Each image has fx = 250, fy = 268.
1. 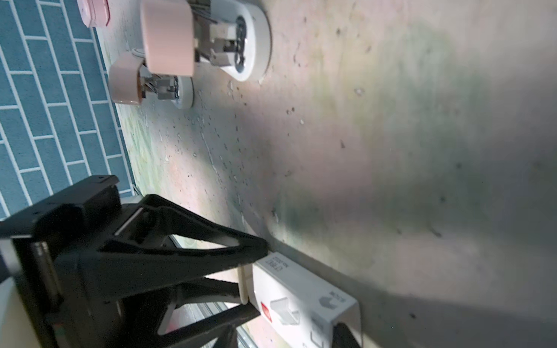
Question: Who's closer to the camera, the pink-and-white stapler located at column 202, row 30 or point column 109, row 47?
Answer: The pink-and-white stapler located at column 202, row 30

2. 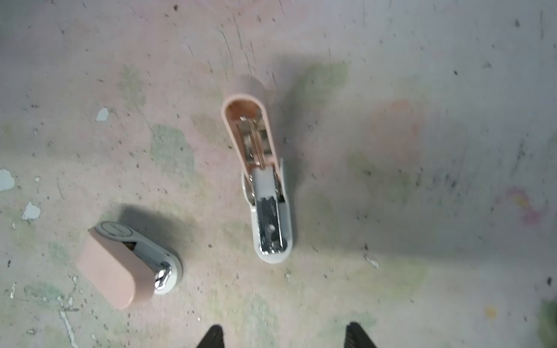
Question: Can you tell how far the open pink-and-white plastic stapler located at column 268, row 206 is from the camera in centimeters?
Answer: About 17.0 centimetres

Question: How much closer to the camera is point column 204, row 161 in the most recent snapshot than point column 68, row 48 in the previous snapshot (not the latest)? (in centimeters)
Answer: 40.4 centimetres

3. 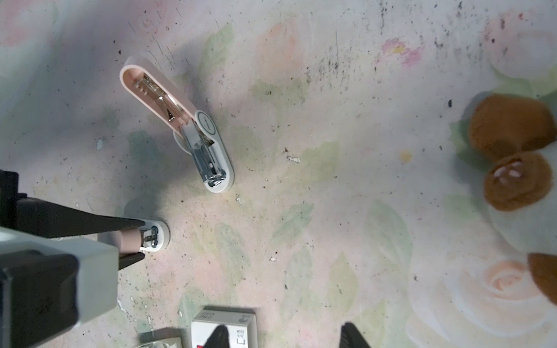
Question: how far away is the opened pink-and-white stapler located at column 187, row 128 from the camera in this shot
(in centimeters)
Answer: About 22.2 centimetres

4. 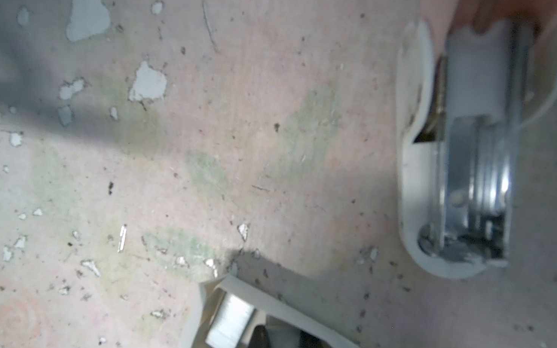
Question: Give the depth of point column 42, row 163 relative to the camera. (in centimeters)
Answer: About 11.5 centimetres

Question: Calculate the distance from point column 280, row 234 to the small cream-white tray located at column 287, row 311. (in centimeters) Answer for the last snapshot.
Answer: About 2.6 centimetres

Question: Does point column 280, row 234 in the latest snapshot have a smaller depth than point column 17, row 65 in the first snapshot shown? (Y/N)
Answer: Y

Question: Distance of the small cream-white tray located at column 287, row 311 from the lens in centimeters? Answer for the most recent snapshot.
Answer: About 9.1 centimetres

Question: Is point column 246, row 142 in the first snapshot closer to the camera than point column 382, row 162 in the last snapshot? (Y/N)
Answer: N

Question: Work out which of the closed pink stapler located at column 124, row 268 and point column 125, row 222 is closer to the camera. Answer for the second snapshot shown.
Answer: The closed pink stapler located at column 124, row 268

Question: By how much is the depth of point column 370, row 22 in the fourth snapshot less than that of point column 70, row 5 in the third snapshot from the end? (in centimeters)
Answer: 13.6 centimetres

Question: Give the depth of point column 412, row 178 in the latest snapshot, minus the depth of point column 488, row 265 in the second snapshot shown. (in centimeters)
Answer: -9.0 centimetres

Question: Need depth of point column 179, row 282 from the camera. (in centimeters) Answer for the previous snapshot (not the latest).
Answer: About 24.0 centimetres

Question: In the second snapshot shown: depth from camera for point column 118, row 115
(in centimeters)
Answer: About 20.5 centimetres

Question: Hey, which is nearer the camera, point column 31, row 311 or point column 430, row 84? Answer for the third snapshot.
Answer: Point column 31, row 311

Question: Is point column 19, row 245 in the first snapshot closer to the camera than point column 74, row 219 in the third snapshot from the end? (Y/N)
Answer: Y

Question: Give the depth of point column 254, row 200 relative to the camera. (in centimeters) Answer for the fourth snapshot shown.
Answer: About 9.5 centimetres

